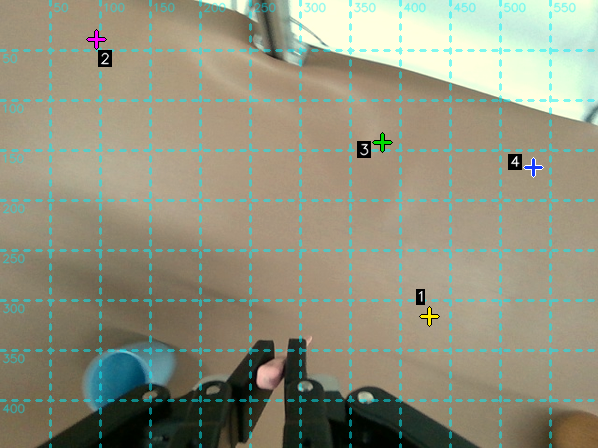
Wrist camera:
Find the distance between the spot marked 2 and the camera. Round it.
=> 57 cm
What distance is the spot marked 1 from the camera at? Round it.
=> 51 cm
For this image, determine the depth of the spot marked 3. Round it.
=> 53 cm
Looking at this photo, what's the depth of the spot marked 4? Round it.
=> 52 cm
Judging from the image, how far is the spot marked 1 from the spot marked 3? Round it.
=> 26 cm
